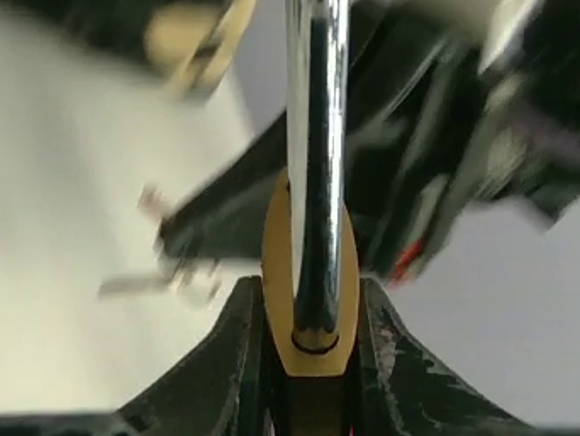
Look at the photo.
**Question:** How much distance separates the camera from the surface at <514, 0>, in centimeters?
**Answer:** 22.4 cm

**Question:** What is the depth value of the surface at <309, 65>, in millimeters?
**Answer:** 83 mm

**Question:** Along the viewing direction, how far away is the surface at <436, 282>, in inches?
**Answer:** 28.6 in

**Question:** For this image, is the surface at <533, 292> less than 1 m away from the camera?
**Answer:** yes

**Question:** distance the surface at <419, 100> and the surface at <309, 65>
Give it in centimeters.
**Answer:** 15.5 cm

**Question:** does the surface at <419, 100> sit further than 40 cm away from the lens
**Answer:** no

